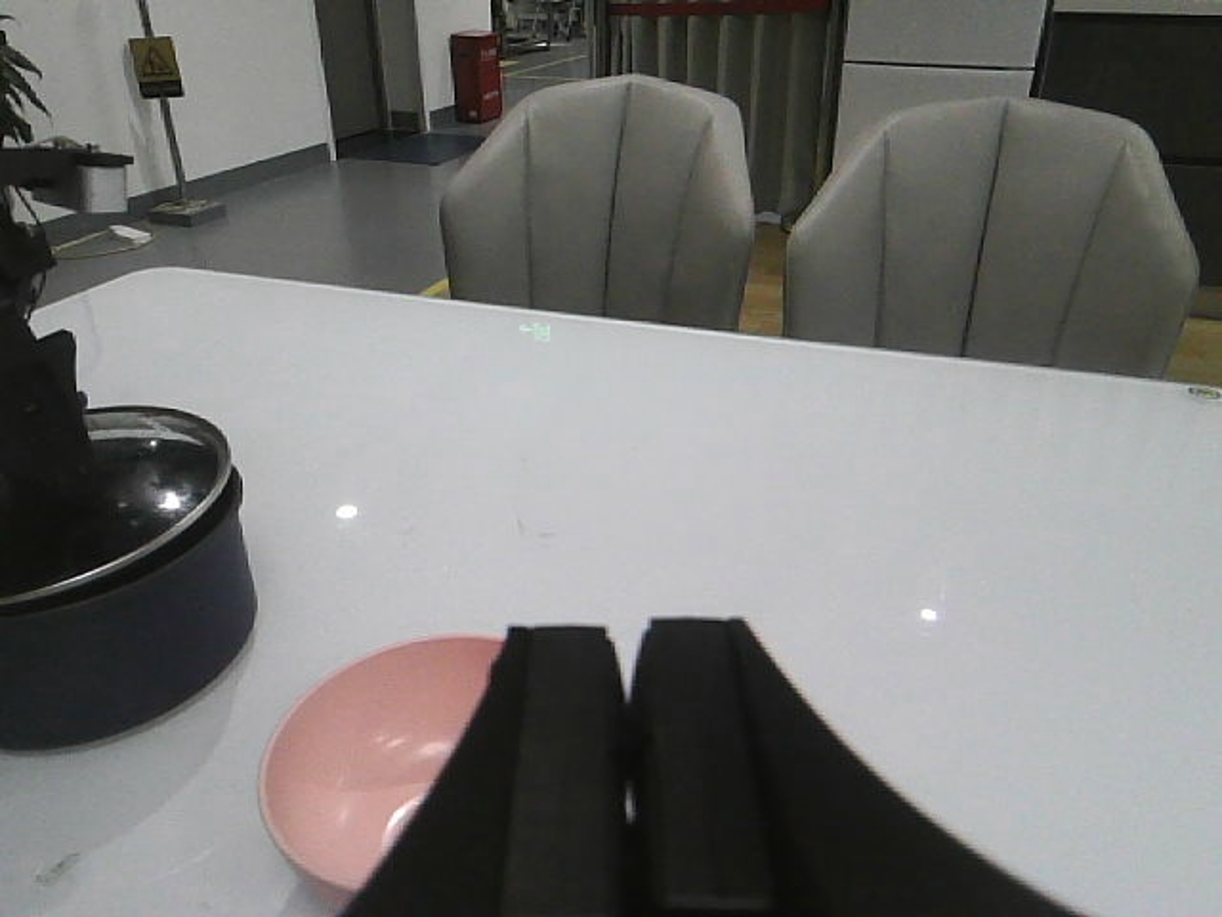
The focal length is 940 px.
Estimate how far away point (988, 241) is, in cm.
123.8
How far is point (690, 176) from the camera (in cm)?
134.5
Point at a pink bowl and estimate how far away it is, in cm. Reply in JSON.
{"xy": [363, 746], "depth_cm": 41.5}
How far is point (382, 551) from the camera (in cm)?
60.2
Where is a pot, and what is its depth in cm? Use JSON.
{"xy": [128, 591], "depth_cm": 42.2}
